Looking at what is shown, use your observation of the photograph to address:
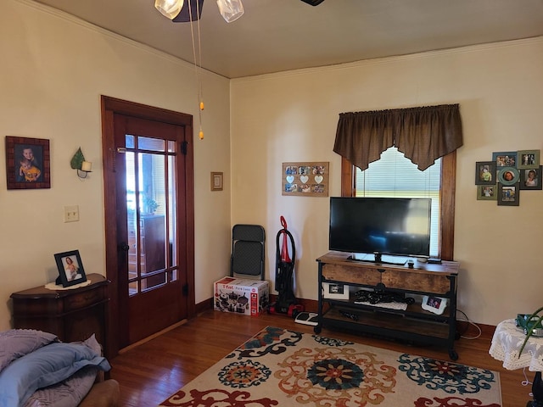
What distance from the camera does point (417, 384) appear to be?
283 centimetres

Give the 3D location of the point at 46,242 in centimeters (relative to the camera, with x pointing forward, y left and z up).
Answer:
(281, 160, -28)

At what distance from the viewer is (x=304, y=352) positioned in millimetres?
3355

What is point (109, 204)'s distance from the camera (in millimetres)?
3242

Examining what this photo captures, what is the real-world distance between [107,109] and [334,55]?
7.09ft

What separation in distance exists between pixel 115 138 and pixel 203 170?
1.17 metres

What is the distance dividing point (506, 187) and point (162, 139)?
3159mm

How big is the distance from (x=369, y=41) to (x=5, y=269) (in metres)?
3.29

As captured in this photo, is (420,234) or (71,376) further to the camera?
(420,234)

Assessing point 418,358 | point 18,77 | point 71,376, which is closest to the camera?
point 71,376

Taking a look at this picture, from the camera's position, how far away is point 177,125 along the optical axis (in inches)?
155

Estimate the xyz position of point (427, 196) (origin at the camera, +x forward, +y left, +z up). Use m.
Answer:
(3.83, -1.51, 0.07)

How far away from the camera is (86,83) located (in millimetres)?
3057

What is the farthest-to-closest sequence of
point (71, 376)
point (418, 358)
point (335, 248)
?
point (335, 248), point (418, 358), point (71, 376)

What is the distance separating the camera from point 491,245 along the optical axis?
11.8ft

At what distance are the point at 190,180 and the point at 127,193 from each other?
80cm

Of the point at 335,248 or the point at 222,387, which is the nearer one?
the point at 222,387

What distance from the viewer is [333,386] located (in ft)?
9.21

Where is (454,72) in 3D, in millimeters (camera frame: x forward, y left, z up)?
(3666, -1693, 1214)

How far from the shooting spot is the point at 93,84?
311cm

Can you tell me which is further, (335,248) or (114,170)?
(335,248)

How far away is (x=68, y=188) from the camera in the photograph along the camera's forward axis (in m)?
2.94

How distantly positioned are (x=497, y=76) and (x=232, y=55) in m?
2.42
